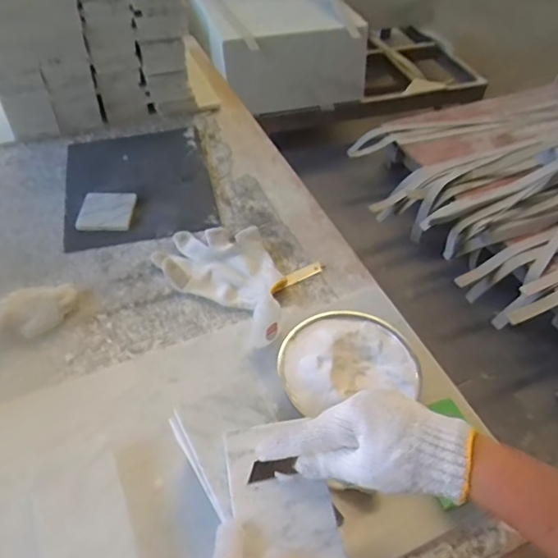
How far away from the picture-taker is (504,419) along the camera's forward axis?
1.501 meters

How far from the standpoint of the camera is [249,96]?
2202mm

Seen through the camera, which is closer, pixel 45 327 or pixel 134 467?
pixel 134 467

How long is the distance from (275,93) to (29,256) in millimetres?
1674

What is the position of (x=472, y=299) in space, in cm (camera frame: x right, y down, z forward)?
(71.5, 7.7, 186.2)

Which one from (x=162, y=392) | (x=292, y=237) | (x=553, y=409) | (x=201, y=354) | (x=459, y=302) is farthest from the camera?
(x=459, y=302)

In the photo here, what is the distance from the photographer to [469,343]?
5.542 ft

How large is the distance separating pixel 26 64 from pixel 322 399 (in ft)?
2.288

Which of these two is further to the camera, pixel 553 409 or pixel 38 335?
pixel 553 409

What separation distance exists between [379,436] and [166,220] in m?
0.520

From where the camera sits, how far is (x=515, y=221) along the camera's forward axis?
69.38 inches

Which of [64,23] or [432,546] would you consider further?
[64,23]

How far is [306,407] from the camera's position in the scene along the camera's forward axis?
0.507 metres

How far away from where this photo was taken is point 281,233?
2.489 ft

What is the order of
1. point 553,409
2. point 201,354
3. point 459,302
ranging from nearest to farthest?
1. point 201,354
2. point 553,409
3. point 459,302

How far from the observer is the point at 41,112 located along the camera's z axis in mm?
856

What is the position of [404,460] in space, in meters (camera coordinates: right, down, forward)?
(0.086, 0.124, 0.343)

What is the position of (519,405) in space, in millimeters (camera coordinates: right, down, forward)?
(711, 374, 1485)

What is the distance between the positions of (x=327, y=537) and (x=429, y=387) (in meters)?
0.273

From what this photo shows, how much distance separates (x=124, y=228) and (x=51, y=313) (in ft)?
0.619

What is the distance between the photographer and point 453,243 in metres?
1.825

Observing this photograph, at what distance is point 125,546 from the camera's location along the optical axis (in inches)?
17.24

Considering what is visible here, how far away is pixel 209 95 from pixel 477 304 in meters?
1.290
